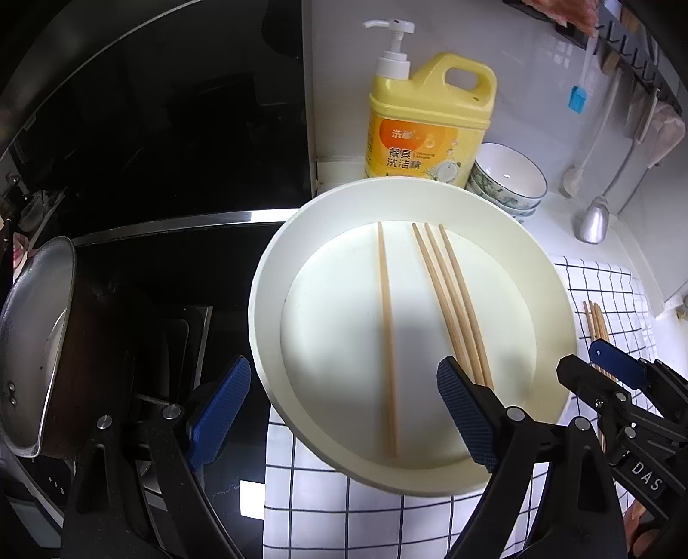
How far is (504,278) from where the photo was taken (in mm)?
265

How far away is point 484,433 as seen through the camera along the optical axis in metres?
0.066

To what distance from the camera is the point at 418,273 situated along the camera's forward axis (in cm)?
26.4

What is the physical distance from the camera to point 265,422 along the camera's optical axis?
202 millimetres

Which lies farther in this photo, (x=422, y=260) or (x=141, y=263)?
(x=141, y=263)

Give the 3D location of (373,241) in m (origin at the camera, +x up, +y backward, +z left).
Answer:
(0.051, -0.283, -0.031)

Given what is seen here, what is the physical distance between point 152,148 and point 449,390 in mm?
371

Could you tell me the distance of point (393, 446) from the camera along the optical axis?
0.582 feet

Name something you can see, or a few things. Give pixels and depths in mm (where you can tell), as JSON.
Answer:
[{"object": "white plate", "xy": [275, 275], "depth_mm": 217}, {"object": "pan", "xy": [34, 344]}, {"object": "single wooden chopstick", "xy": [387, 336], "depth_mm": 227}]

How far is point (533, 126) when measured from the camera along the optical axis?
0.891ft

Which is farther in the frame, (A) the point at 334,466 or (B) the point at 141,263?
(B) the point at 141,263

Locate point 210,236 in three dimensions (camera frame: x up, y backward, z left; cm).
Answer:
(6.9, -31.9, 18.0)

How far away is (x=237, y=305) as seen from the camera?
0.879ft

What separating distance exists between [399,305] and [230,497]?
24.0cm

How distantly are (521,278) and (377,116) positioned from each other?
0.235 metres

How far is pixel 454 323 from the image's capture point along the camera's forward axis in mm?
234

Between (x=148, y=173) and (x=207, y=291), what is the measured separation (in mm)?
187

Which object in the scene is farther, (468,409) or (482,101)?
(482,101)
